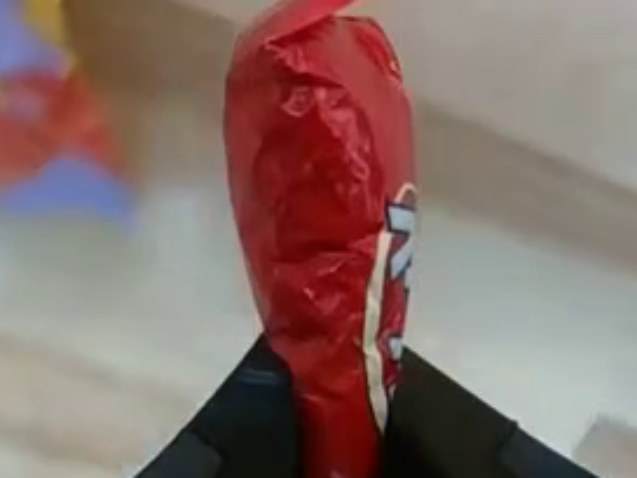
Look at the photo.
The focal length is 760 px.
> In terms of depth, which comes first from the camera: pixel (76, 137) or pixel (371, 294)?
Pixel (371, 294).
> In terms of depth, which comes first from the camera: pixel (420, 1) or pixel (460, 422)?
Pixel (460, 422).
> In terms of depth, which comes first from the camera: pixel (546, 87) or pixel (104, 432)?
Pixel (546, 87).
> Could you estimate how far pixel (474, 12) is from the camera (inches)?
5.3in.
